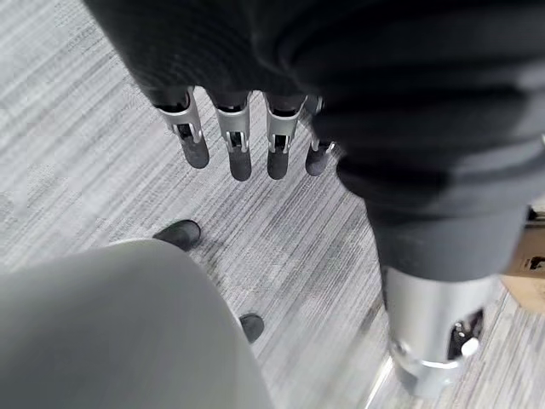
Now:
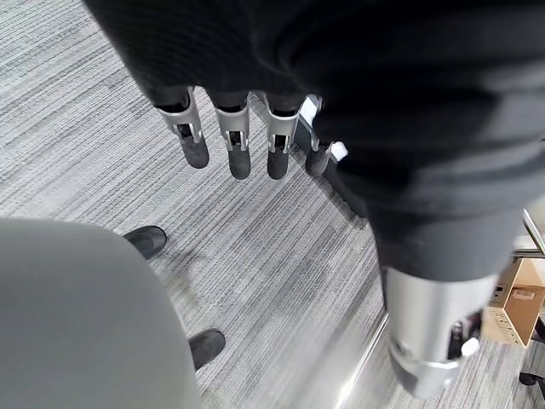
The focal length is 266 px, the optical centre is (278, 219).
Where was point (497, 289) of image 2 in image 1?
[539, 260]
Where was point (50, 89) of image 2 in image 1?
[77, 92]
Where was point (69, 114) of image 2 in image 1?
[97, 117]
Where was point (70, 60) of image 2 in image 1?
[91, 60]
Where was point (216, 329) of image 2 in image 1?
[254, 313]
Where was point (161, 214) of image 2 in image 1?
[193, 207]
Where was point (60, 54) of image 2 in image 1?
[81, 55]
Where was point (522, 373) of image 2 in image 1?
out of view
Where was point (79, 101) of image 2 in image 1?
[105, 103]
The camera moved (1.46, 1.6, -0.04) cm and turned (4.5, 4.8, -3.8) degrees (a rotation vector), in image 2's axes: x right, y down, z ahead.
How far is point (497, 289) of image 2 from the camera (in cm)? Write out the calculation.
In image 1: (539, 260)
Lens distortion: small
Without the rotation = (539, 260) rotated by (-4.5, -4.8, 3.8) degrees = (499, 293)
Shift in y = 293 - 289 = 4 px, too small to triangulate
Depth by eye ≈ 82.4 cm
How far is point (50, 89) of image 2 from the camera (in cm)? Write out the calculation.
In image 1: (77, 92)
Lens distortion: small
Without the rotation = (77, 92) rotated by (-4.5, -4.8, 3.8) degrees = (57, 95)
Shift in x = 57 - 50 = 7 px, too small to triangulate
Depth by eye ≈ 50.1 cm
